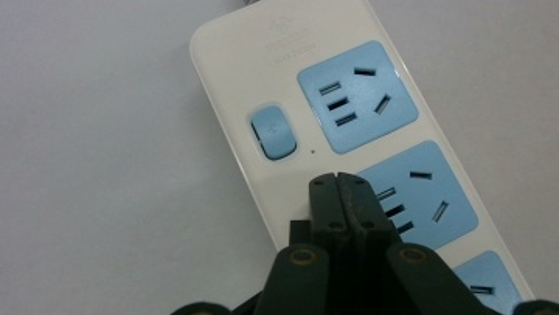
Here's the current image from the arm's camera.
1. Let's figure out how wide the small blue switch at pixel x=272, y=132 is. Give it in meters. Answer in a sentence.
The small blue switch at pixel x=272, y=132 is approximately 0.012 meters in width.
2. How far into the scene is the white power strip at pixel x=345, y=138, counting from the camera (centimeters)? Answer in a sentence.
The camera sees the white power strip at pixel x=345, y=138 at a depth of 11.7 centimeters.
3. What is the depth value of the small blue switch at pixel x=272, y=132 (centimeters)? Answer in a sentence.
The camera sees the small blue switch at pixel x=272, y=132 at a depth of 11.6 centimeters.
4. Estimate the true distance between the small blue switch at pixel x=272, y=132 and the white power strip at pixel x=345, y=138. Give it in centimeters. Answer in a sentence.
The vector from the small blue switch at pixel x=272, y=132 to the white power strip at pixel x=345, y=138 has a length of 2.5 centimeters.
